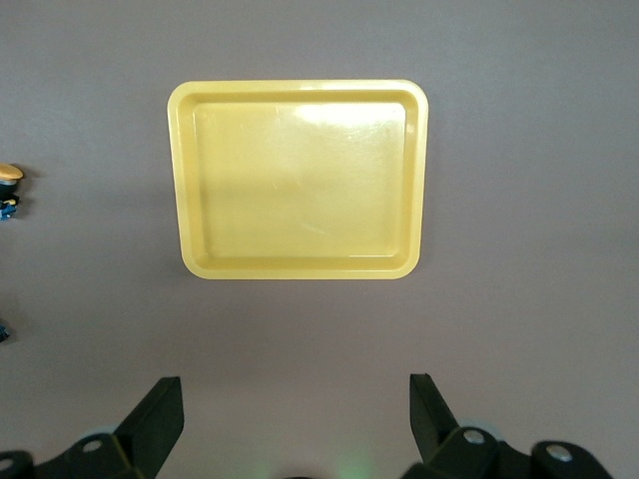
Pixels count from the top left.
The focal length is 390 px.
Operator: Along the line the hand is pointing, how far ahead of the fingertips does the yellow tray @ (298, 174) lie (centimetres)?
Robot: 38.7 cm
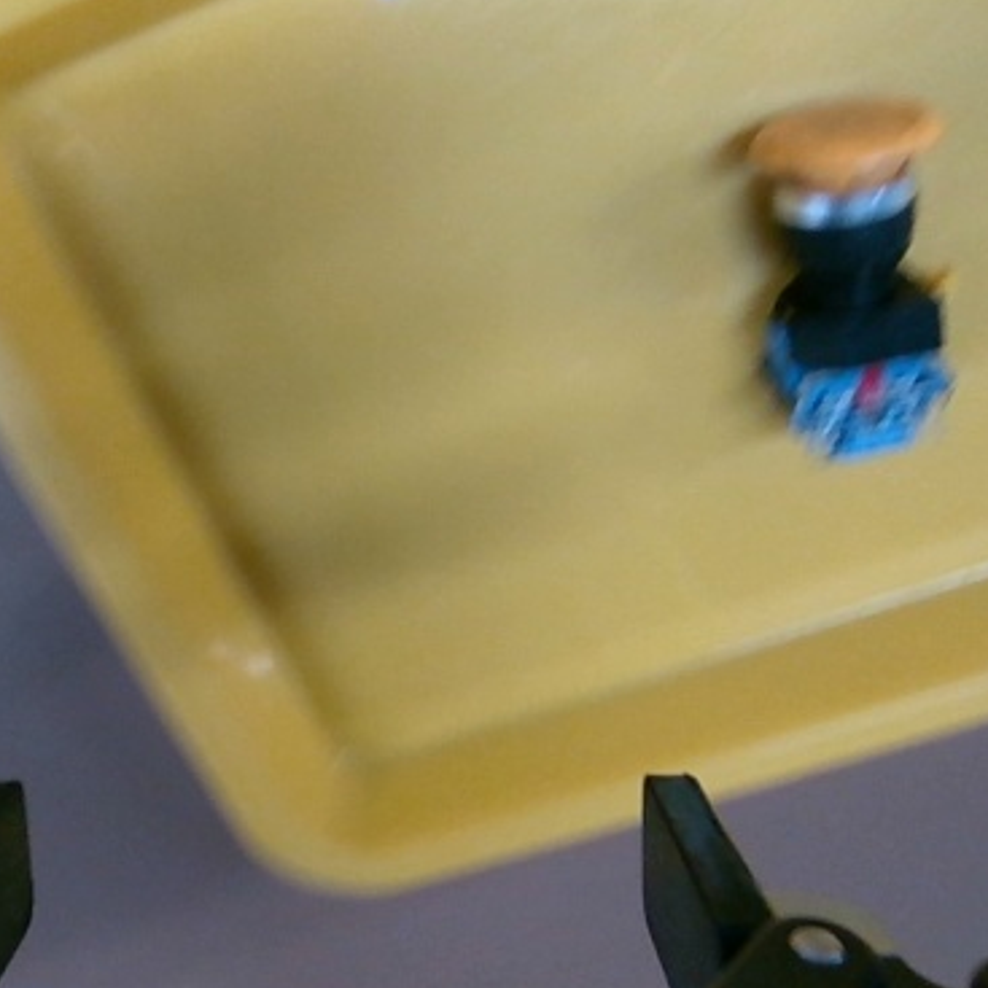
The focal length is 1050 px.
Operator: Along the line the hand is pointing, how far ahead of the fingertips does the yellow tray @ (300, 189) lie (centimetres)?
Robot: 9.8 cm
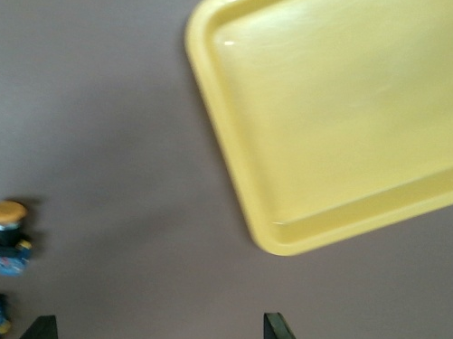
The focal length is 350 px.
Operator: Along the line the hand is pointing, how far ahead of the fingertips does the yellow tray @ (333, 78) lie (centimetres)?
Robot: 18.7 cm
